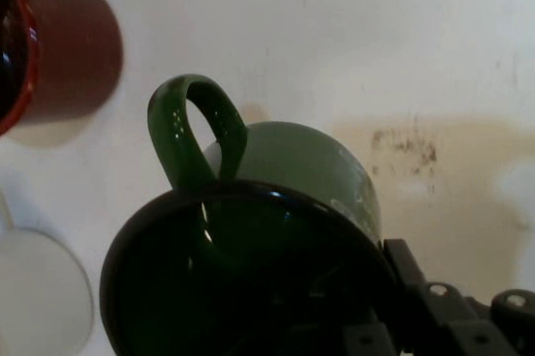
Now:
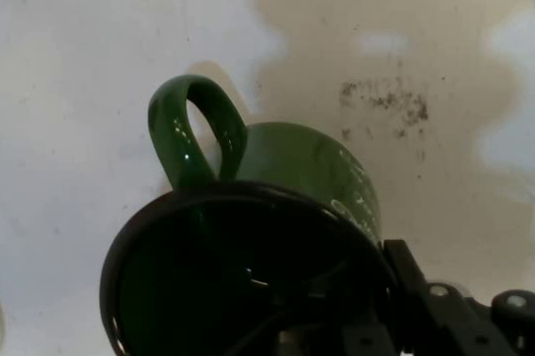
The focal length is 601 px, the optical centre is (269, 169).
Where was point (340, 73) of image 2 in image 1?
[372, 123]
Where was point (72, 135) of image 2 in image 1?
hidden
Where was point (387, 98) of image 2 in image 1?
[406, 144]
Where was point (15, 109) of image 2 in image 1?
[133, 145]
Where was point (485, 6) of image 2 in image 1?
[477, 79]
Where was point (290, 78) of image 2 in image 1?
[335, 126]
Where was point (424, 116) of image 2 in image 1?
[434, 158]
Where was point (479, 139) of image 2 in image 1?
[476, 177]
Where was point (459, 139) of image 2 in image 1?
[461, 177]
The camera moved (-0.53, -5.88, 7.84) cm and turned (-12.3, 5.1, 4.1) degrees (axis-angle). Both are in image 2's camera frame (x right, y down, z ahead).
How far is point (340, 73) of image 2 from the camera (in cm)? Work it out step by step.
Match in image 1: (372, 123)
Lens distortion: small
Corrected for the turn = (372, 123) rotated by (12.3, -5.1, -4.1) degrees = (312, -15)
Disparity in y = -15 − 73 = -88 px
Pixels from centre = -15 − 169 = -184 px
Depth = (focal length × move down − pixels from centre × move ahead) ÷ disparity = (601 × (-5.88) − (-184) × 7.84) ÷ (-88) = (-3533.88 − (-1442.56)) ÷ (-88) = -2091.32 ÷ (-88) = 23.8 cm
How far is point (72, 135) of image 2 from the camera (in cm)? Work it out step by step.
Match in image 1: hidden, so can't triangulate
Depth by eye ≈ 27.1 cm
